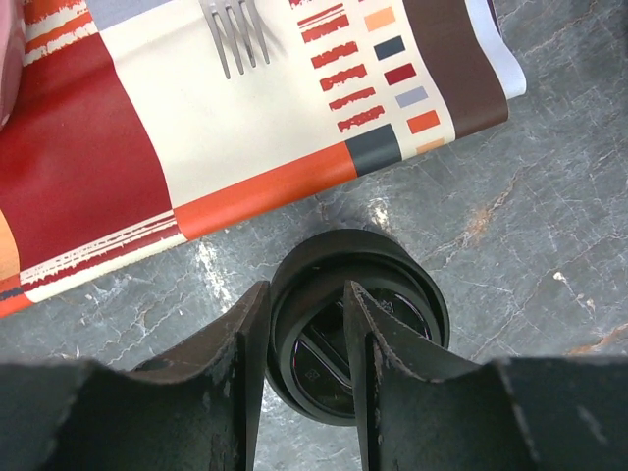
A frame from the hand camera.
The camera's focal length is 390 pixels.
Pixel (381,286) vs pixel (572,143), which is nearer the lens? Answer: pixel (381,286)
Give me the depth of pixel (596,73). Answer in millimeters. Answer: 191 millimetres
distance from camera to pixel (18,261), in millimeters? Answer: 205 millimetres
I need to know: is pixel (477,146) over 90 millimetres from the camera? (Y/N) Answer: Y
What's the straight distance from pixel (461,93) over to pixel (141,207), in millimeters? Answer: 169 millimetres
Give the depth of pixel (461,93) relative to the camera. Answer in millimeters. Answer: 183 millimetres
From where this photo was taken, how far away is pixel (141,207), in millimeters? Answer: 197 millimetres
